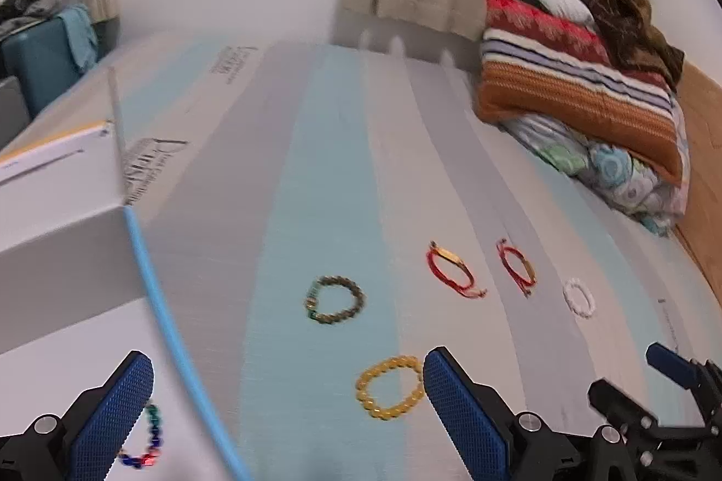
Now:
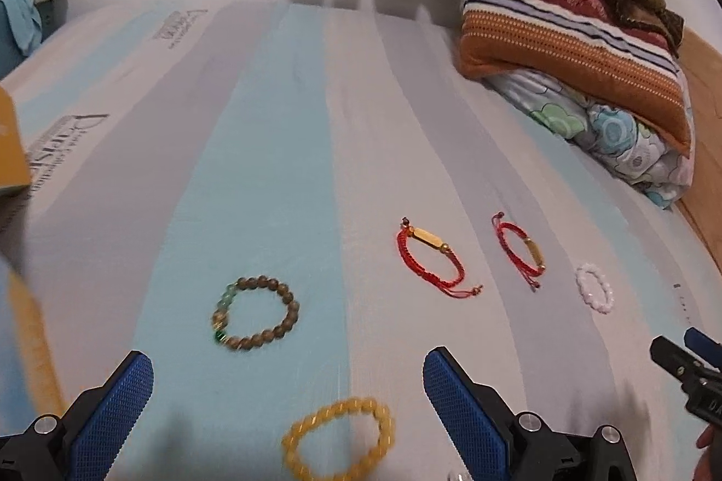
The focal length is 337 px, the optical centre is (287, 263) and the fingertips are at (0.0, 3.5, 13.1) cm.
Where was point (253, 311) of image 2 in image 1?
[333, 299]
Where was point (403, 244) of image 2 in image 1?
[431, 259]
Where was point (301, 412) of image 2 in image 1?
[368, 365]
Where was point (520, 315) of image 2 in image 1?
[516, 314]
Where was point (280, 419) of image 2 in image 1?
[355, 370]
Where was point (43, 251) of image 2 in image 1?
[156, 253]
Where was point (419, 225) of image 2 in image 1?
[442, 246]
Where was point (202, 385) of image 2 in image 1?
[302, 346]
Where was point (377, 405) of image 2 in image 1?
[417, 362]
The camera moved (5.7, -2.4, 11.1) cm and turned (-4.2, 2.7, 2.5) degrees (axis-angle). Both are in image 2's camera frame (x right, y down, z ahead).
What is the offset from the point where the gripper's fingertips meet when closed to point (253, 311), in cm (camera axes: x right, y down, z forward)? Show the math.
In image 1: (333, 299)
Lens distortion: small
Without the rotation = (333, 299) rotated by (4.2, -2.7, -2.5) degrees = (318, 272)
Parallax in x = 318 - 253 = 65 px
Pixels from centre = 318 - 287 = 31 px
Depth = (focal length * move right - pixels from centre * move ahead) / parallax = (337 * 5.7 - 31 * 11.1) / 65 = (1920.9 - 344.1) / 65 = 1576.8 / 65 = 24.3 cm
Right of the camera = (x - centre x) * depth / focal length = (253 - 287) * 24.3 / 337 = -2.5 cm
Down from the camera = (y - centre y) * depth / focal length = (311 - 263) * 24.3 / 337 = 3.5 cm
From the fingertips = (right, down, depth) - fingertips = (-2.5, 3.5, 24.3) - (0.0, 3.5, 13.1) = (-2.5, 0.0, 11.2) cm
Between the fingers? no
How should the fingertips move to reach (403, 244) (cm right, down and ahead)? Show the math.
In image 1: (431, 259)
Lens distortion: small
Without the rotation = (431, 259) rotated by (4.2, -2.7, -2.5) degrees = (412, 229)
Parallax in y = 229 - 244 = -15 px
Pixels from centre = 229 - 263 = -34 px
Depth = (focal length * move down - pixels from centre * move ahead) / parallax = (337 * (-2.4) - (-34) * 11.1) / (-15) = (-808.8 - (-377.4)) / (-15) = -431.4 / (-15) = 28.8 cm
Right of the camera: about 10.4 cm
Down from the camera: about -1.7 cm
From the fingertips = (right, down, depth) - fingertips = (10.4, -1.7, 28.8) - (0.0, 3.5, 13.1) = (10.4, -5.2, 15.7) cm
Between the fingers? no
